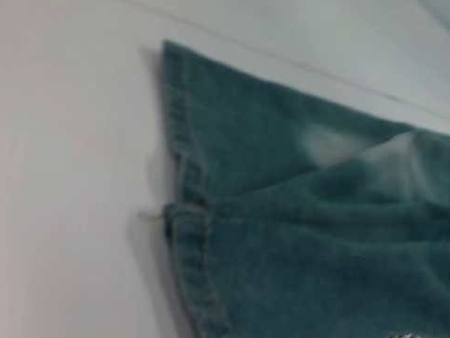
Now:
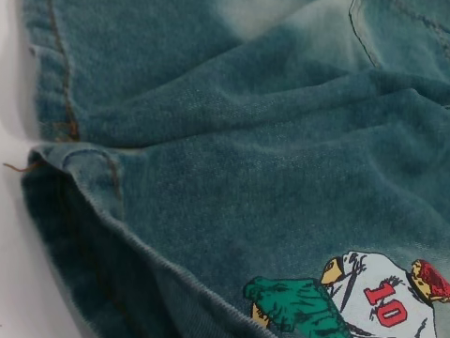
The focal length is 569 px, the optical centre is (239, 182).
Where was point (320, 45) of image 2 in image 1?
[383, 178]
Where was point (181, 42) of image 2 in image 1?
[276, 163]
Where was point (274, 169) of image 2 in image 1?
[349, 260]
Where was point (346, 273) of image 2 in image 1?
out of view
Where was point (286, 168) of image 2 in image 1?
[358, 261]
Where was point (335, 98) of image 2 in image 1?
[397, 216]
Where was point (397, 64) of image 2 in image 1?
[447, 203]
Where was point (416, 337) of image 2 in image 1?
out of view
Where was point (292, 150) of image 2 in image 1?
[363, 249]
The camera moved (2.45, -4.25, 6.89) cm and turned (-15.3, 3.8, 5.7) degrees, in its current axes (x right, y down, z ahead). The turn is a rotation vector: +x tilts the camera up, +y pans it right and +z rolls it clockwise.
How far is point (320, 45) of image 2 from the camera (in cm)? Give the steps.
In image 1: (383, 178)
Lens distortion: small
Without the rotation = (383, 178) rotated by (15.3, -3.8, -5.7) degrees = (340, 10)
Shift in y = 10 - 45 = -35 px
Pixels from centre = 10 - 182 = -172 px
Depth = (focal length * move down - pixels from centre * move ahead) / shift = (569 * (-4.25) - (-172) * 6.89) / (-35) = (-2418.25 - (-1185.08)) / (-35) = -1233.17 / (-35) = 35.2 cm
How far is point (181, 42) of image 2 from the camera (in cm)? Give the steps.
In image 1: (276, 163)
Lens distortion: small
Without the rotation = (276, 163) rotated by (15.3, -3.8, -5.7) degrees = (229, 4)
Shift in x = 229 - 181 = 48 px
Pixels from centre = 229 - 239 = -10 px
Depth = (focal length * move right - pixels from centre * move ahead) / shift = (569 * 2.45 - (-10) * 6.89) / 48 = (1394.05 - (-68.9)) / 48 = 1462.95 / 48 = 30.5 cm
